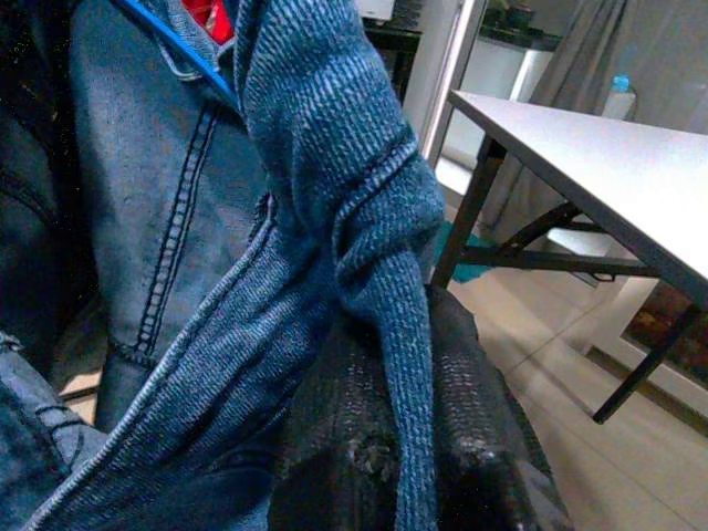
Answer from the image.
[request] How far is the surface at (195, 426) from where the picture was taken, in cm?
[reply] Around 9.3 centimetres.
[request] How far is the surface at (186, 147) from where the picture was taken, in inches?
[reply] It's 6.4 inches away.
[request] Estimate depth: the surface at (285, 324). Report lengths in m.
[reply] 0.099 metres from the camera.
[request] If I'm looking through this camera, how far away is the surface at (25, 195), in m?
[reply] Looks like 0.185 metres.
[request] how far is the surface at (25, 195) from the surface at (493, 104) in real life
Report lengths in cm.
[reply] My estimate is 61.9 centimetres.
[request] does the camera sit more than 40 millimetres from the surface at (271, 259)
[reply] yes
